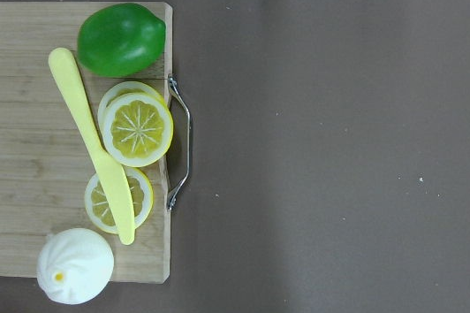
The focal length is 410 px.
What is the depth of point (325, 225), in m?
0.358
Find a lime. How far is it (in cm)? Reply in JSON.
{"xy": [120, 38], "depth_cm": 30.0}
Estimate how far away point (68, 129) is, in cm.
35.0
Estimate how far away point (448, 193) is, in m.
0.353
